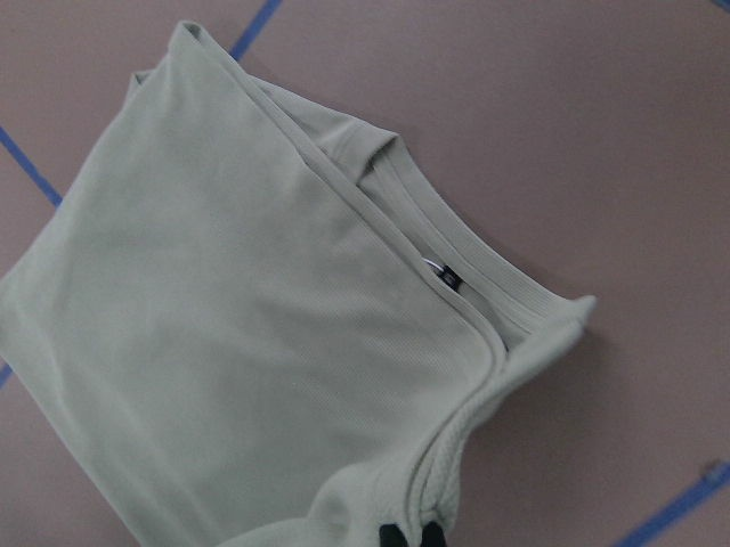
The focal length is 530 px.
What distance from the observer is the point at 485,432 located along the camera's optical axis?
328mm

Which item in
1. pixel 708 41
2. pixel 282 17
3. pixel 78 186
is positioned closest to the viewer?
pixel 708 41

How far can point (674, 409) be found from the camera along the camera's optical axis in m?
0.29

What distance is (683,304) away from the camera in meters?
0.29

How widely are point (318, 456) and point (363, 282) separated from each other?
12.4 cm

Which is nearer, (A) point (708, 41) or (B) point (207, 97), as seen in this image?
(A) point (708, 41)

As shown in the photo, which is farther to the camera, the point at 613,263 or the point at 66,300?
the point at 66,300

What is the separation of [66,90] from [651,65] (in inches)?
16.61

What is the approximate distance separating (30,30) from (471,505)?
0.50 m

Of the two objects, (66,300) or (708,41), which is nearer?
(708,41)

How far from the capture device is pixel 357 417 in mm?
351

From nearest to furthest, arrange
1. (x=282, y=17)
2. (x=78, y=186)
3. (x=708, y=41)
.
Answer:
(x=708, y=41)
(x=282, y=17)
(x=78, y=186)

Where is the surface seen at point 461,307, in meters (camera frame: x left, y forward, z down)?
(-0.058, 0.325, 0.022)

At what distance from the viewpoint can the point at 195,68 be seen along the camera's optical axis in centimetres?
37.4

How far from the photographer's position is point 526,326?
0.31 m

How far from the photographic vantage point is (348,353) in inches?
13.84

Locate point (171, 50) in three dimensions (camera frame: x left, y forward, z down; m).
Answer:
(0.141, 0.381, -0.160)

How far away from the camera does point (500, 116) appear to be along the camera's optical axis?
31.9 cm

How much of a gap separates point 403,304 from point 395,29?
176 millimetres

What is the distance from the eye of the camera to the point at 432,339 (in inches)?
13.02

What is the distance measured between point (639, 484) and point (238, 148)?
1.081ft

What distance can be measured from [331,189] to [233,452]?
203 mm

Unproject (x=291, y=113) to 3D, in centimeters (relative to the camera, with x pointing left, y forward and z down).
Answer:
(4.9, 34.8, -10.5)
